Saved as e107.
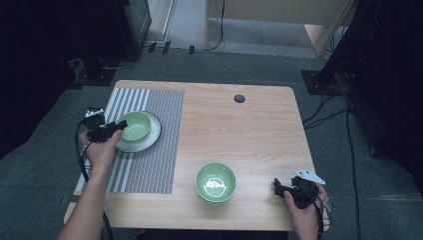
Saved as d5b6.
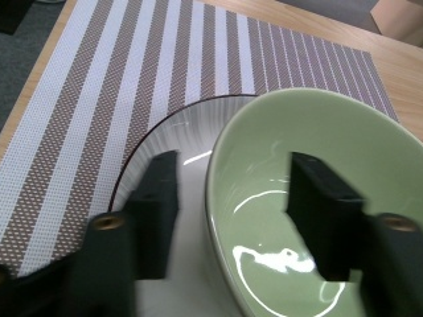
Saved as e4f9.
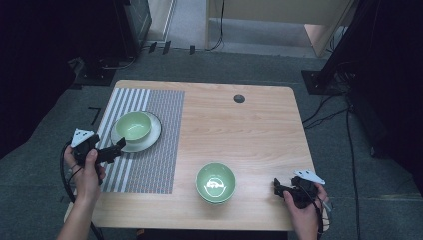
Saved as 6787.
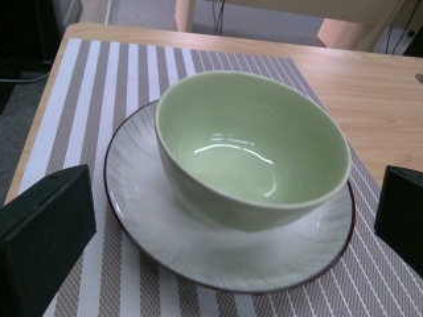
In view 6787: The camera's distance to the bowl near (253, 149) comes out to twenty-five centimetres.
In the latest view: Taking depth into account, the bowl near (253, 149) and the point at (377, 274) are thirteen centimetres apart.
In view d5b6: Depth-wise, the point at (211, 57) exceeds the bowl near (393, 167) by nine centimetres.
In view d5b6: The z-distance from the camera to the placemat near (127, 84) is twenty centimetres.
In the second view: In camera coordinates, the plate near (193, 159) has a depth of seventeen centimetres.
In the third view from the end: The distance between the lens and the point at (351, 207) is seven centimetres.
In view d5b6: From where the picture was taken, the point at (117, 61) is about twenty-one centimetres away.
